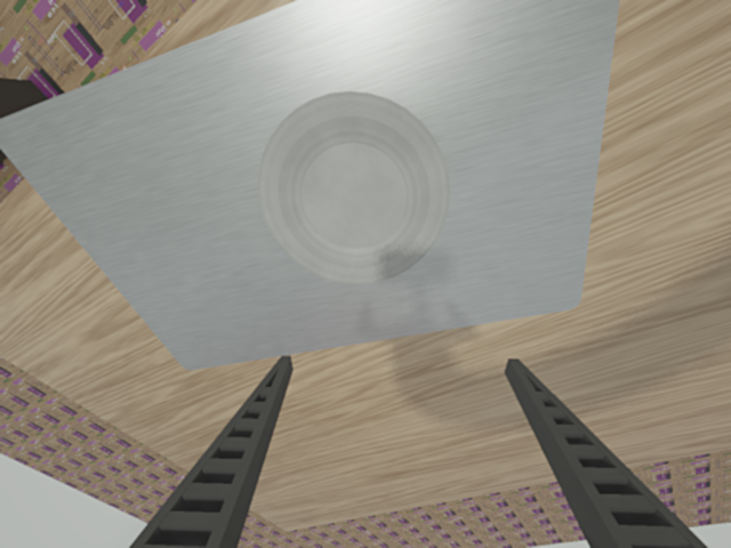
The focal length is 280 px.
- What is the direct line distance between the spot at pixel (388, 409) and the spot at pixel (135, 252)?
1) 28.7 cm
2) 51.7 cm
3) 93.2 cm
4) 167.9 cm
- 2
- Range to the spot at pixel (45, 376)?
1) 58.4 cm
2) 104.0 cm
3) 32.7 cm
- 1
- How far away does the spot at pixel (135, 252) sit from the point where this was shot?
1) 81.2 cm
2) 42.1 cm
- 2
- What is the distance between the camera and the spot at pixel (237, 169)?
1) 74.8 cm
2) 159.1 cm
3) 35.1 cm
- 3
